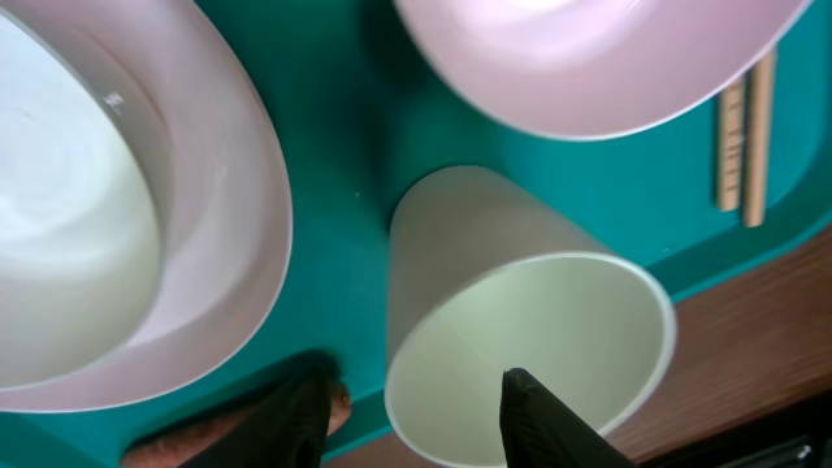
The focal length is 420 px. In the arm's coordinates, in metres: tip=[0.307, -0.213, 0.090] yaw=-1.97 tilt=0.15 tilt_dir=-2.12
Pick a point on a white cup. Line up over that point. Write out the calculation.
White cup: at (469, 246)
Spot straight below the gripper: (406, 347)
Offset right in the picture ≈ 0.018 m
Offset up in the picture ≈ 0.021 m
Picture right, in the arm's axes = (cos(yaw), sin(yaw)) = (cos(-1.97), sin(-1.97)) = (-0.389, -0.921)
Picture up, in the arm's axes = (-sin(yaw), cos(yaw)) = (0.921, -0.389)
Move = offset right × picture right + offset up × picture up = 0.018 × (-0.389, -0.921) + 0.021 × (0.921, -0.389) = (0.012, -0.025) m
New position = tip + move = (0.307, -0.213) + (0.012, -0.025) = (0.319, -0.238) m
Distance to move = √(0.012² + (-0.025)²) = 0.028 m
Lined up to begin with (within 0.02 m)? 0.028 ≥ 0.02, so no
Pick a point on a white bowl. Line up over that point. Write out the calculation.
White bowl: at (581, 83)
Spot straight below the gripper: (406, 347)
Offset right in the picture ≈ 0.065 m
Offset up in the picture ≈ 0.055 m
Picture right, in the arm's axes = (cos(yaw), sin(yaw)) = (cos(-1.97), sin(-1.97)) = (-0.389, -0.921)
Picture up, in the arm's axes = (-sin(yaw), cos(yaw)) = (0.921, -0.389)
Move = offset right × picture right + offset up × picture up = 0.065 × (-0.389, -0.921) + 0.055 × (0.921, -0.389) = (0.025, -0.081) m
New position = tip + move = (0.307, -0.213) + (0.025, -0.081) = (0.332, -0.294) m
Distance to move = √(0.025² + (-0.081)²) = 0.085 m
Lined up to begin with (within 0.02 m)? 0.085 ≥ 0.02, so no
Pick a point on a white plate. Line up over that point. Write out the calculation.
White plate: at (143, 47)
Spot straight below the gripper: (406, 347)
Offset right in the picture ≈ -0.072 m
Offset up in the picture ≈ 0.065 m
Picture right, in the arm's axes = (cos(yaw), sin(yaw)) = (cos(-1.97), sin(-1.97)) = (-0.389, -0.921)
Picture up, in the arm's axes = (-sin(yaw), cos(yaw)) = (0.921, -0.389)
Move = offset right × picture right + offset up × picture up = -0.072 × (-0.389, -0.921) + 0.065 × (0.921, -0.389) = (0.088, 0.041) m
New position = tip + move = (0.307, -0.213) + (0.088, 0.041) = (0.395, -0.172) m
Distance to move = √(0.088² + 0.041²) = 0.097 m
Lined up to begin with (within 0.02 m)? 0.097 ≥ 0.02, so no
